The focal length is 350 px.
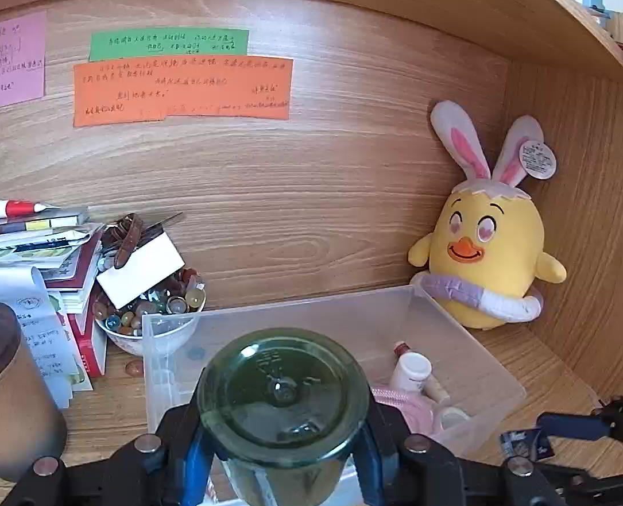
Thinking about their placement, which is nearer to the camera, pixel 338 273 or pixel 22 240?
pixel 22 240

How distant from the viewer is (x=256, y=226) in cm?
37.9

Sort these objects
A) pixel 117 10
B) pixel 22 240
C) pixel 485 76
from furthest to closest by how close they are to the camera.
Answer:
1. pixel 485 76
2. pixel 117 10
3. pixel 22 240

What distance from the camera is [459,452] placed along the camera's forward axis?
0.743 ft

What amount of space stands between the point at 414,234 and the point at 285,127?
234mm

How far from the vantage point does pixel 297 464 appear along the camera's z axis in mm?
73

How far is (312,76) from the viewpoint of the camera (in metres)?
0.33

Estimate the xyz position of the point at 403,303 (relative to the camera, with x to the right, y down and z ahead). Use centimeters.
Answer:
(9.3, 4.9, 34.5)

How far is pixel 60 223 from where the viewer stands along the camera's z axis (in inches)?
9.38

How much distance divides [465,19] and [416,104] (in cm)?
12.8

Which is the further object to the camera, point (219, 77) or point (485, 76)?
point (485, 76)

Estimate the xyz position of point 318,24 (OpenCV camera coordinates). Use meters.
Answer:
(0.012, -0.232, 0.305)

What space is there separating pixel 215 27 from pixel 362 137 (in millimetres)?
198

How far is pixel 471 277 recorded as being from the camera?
1.190 ft

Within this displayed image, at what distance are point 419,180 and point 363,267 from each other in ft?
0.45

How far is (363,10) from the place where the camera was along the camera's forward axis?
0.31m

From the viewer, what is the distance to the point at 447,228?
409mm
